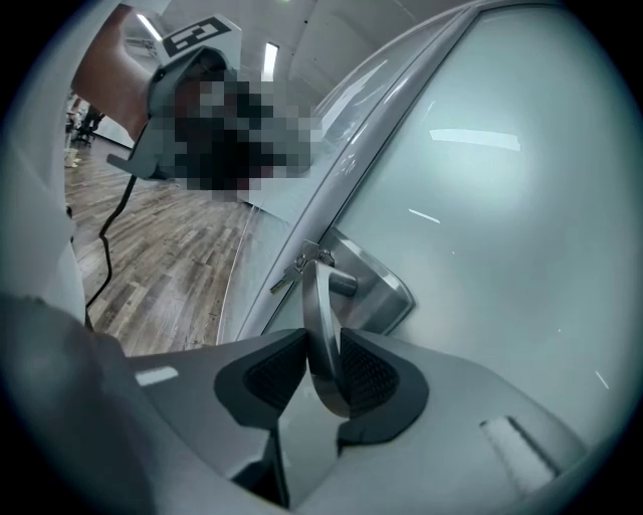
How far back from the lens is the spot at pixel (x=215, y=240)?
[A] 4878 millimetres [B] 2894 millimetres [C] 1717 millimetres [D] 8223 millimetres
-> [C]
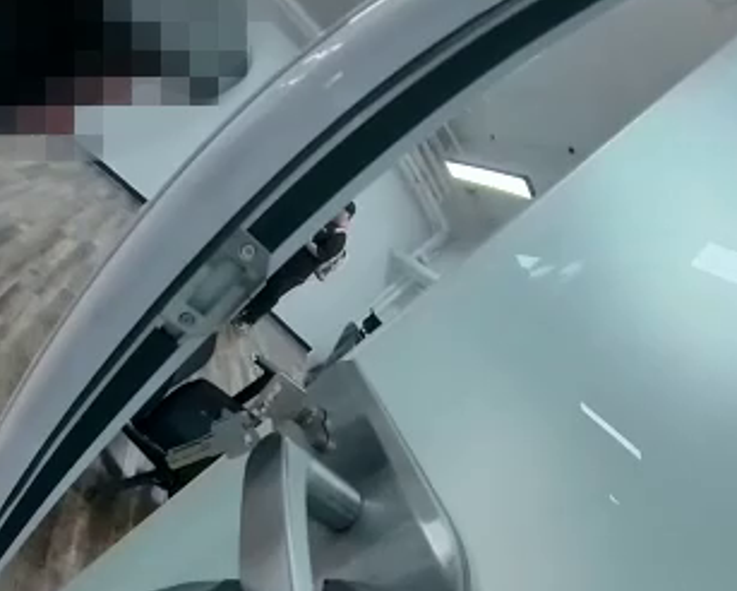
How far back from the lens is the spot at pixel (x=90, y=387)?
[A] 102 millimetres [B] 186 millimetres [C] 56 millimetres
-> [B]
